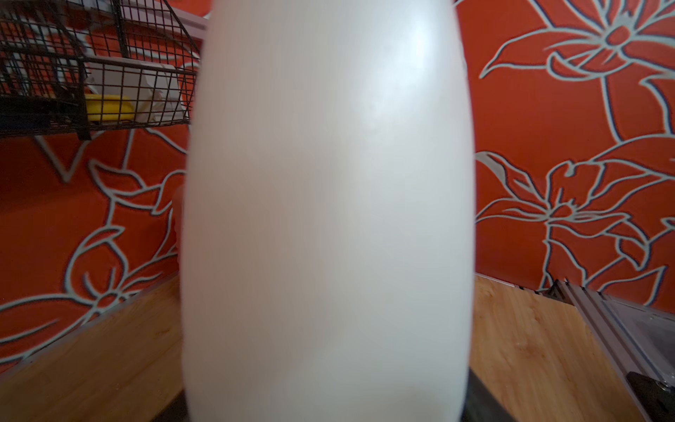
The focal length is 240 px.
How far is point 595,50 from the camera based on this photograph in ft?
1.359

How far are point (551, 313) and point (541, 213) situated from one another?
0.198m

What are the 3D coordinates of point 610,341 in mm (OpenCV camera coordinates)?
(463, 222, 405)

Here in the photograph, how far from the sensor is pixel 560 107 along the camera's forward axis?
18.01 inches

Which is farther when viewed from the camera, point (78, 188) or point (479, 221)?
point (479, 221)

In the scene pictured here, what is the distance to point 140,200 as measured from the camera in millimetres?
387

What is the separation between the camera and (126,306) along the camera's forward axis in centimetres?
35.5

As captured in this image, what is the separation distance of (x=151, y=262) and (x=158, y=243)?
3.2 centimetres

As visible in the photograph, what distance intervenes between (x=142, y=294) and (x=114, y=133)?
0.235m

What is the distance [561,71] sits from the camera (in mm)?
441

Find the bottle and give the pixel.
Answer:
(328,218)

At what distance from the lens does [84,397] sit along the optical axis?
0.837ft

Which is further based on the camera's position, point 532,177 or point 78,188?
point 532,177

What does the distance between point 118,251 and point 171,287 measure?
3.68 inches

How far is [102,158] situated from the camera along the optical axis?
13.00 inches

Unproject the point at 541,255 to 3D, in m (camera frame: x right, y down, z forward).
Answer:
(0.467, 0.112, 0.550)

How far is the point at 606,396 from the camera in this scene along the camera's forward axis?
1.051 feet

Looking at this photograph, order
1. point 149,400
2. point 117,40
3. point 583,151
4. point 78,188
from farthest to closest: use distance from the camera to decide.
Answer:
1. point 583,151
2. point 78,188
3. point 117,40
4. point 149,400
